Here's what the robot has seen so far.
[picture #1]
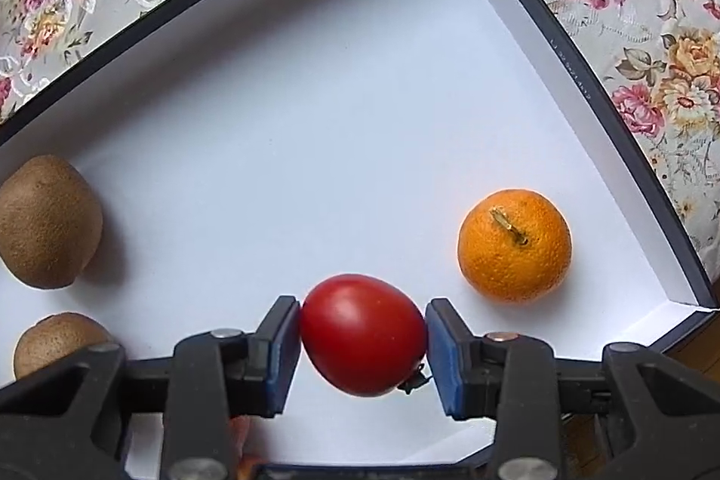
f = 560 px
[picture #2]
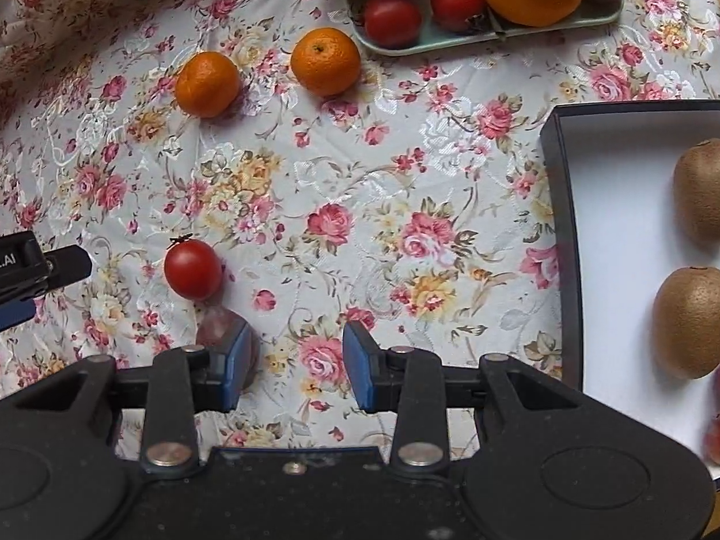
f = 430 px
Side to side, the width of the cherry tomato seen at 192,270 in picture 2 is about 3.6cm.
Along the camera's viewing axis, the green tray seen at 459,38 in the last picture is 21.9cm out.
